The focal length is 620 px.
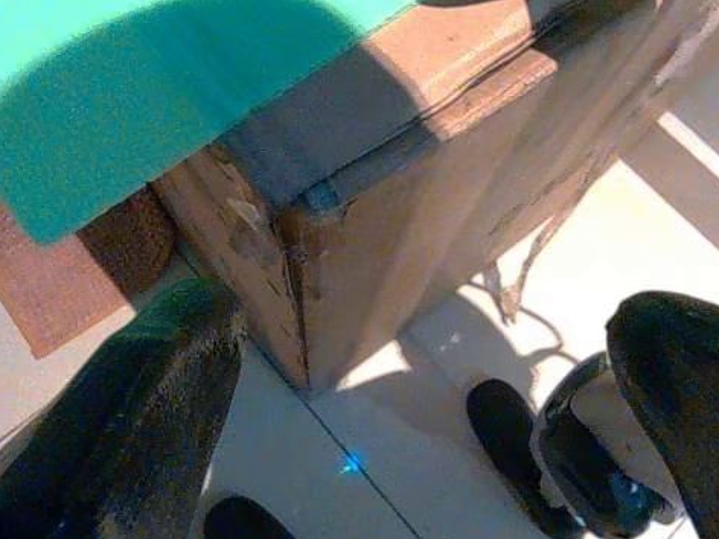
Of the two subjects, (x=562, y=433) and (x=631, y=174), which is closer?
(x=562, y=433)

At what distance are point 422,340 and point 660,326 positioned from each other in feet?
2.038

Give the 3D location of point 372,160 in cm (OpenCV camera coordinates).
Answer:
(0.4, -3.5, 19.8)

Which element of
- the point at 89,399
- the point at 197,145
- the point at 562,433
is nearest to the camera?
the point at 89,399

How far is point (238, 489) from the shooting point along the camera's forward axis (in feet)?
2.133

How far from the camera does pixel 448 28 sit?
208 mm

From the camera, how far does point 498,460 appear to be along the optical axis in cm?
63.5

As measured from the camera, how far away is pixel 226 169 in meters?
0.198

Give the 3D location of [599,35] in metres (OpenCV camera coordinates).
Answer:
(0.091, -0.089, 0.230)

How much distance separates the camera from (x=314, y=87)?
0.195 meters

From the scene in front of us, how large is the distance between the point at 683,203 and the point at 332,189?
0.683 m

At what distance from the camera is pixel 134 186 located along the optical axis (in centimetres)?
17.8

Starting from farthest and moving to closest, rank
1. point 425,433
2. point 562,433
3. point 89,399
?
1. point 425,433
2. point 562,433
3. point 89,399

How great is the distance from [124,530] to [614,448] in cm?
30.6

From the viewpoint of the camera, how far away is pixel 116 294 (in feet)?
2.259

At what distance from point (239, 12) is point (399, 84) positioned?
55mm

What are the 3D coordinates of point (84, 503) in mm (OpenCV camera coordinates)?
(-26, 22, 59)

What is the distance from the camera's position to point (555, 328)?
71.0cm

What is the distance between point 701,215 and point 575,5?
0.606 m

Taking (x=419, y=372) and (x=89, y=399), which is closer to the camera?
(x=89, y=399)

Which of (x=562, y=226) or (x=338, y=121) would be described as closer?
(x=338, y=121)

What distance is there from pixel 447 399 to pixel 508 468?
0.331ft

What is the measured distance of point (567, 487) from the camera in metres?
0.353
